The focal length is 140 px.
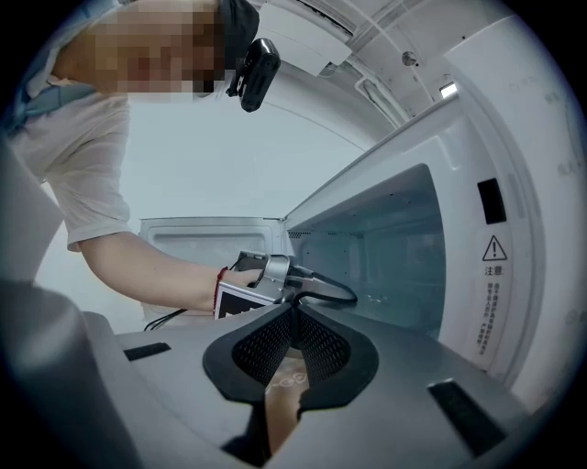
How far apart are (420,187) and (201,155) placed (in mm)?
921

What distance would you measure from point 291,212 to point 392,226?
0.878 ft

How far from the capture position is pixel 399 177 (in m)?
0.088

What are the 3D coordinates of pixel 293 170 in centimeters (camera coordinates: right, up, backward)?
(0.0, 44.9, -91.9)

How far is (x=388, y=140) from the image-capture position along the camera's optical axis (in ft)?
0.287

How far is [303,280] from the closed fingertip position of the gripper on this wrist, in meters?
0.085

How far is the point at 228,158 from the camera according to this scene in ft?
2.323

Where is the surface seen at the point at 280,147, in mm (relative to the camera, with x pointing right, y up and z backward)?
(-99, 631, -895)

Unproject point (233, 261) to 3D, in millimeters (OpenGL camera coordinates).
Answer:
(-132, -58, -287)

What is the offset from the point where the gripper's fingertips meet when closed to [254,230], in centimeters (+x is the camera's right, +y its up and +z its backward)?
(-8.1, 6.3, -19.6)

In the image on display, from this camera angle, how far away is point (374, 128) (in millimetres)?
1908

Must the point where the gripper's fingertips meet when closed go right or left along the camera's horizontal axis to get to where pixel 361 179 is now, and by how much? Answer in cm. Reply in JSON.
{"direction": "right", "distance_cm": 7.2}

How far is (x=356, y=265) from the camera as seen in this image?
40.6cm

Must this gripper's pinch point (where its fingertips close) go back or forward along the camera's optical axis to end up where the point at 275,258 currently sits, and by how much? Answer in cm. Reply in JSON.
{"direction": "forward", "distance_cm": 7.7}

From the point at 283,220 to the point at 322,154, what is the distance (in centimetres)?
106.0

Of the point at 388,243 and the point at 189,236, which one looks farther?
the point at 388,243

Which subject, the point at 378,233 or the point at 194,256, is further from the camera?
the point at 378,233

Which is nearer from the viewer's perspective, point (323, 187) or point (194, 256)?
point (323, 187)

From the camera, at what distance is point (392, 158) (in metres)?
0.089

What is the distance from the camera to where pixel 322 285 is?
18.4cm

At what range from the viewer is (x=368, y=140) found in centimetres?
165.2

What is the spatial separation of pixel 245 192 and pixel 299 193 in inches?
14.14

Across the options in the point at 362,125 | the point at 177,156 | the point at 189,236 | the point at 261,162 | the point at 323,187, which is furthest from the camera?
the point at 362,125

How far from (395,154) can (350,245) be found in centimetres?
34.5

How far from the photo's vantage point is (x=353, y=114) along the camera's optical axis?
1618 mm

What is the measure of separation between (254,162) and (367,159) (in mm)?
834

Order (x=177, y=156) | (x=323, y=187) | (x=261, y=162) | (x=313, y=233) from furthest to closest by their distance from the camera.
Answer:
(x=261, y=162) → (x=177, y=156) → (x=313, y=233) → (x=323, y=187)
